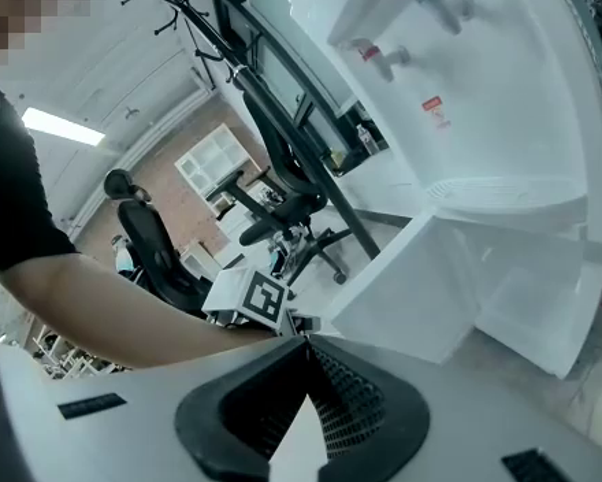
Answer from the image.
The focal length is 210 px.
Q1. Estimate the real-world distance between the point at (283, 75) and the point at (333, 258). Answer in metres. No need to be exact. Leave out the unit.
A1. 1.7

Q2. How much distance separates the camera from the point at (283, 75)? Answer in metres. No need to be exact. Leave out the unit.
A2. 1.6

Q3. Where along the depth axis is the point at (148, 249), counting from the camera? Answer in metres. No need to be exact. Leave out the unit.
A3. 0.9

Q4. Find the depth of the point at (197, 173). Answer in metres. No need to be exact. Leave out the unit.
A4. 3.1

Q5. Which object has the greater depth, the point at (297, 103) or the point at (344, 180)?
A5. point at (297, 103)

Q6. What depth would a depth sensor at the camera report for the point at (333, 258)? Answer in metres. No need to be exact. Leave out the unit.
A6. 1.4

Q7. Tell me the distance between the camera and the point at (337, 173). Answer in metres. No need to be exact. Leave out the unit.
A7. 1.5

